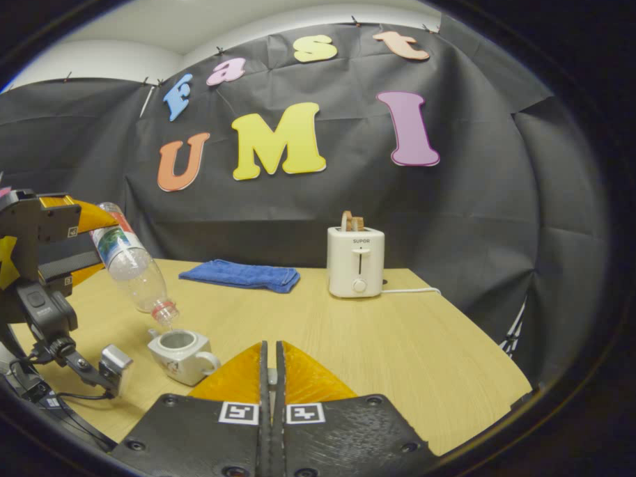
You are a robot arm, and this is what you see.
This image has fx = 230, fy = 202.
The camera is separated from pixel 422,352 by 25.5 cm.
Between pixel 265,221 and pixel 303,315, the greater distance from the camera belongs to pixel 265,221.
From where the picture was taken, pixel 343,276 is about 47.9 cm away.
